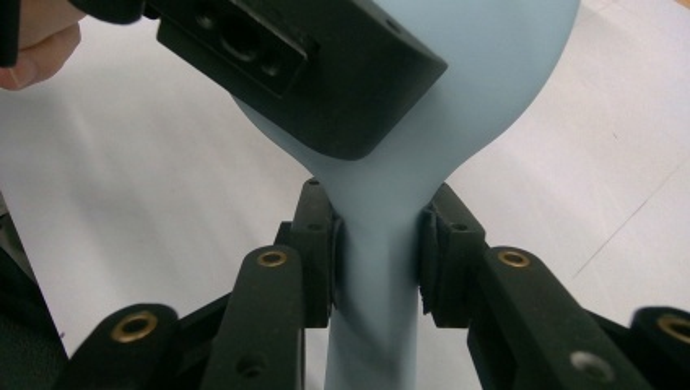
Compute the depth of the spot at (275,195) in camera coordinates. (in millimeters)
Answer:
Approximately 191 millimeters
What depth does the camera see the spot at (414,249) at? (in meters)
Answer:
Approximately 0.09 meters
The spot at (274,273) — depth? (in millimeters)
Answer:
Approximately 66 millimeters
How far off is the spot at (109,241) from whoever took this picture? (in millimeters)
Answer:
Approximately 172 millimeters
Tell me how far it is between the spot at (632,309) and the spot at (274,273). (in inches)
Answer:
Approximately 8 inches
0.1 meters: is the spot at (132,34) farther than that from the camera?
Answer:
Yes
